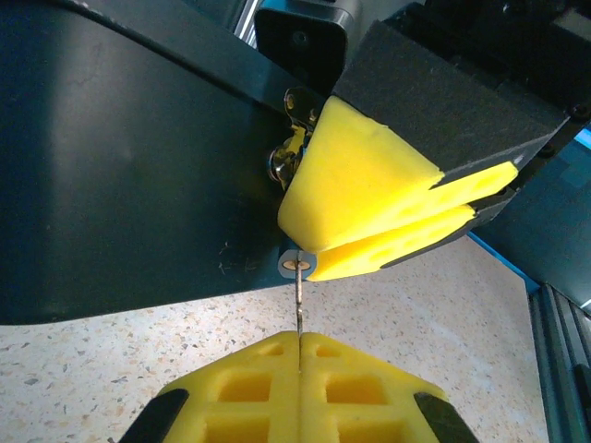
Operator: What's the distance to the spot at pixel 283,343 from the camera position?
Robot: About 83 mm.
Operator: how far is it the tiny bluish padlock at 292,262 to the spot at pixel 251,350
Robot: ~32 mm
Operator: What depth would a depth sensor at the camera report for the spot at pixel 500,429?
Robot: Roughly 274 mm.
Operator: Give me the range from the camera to the spot at pixel 546,169.
Robot: Somewhere near 562 mm.
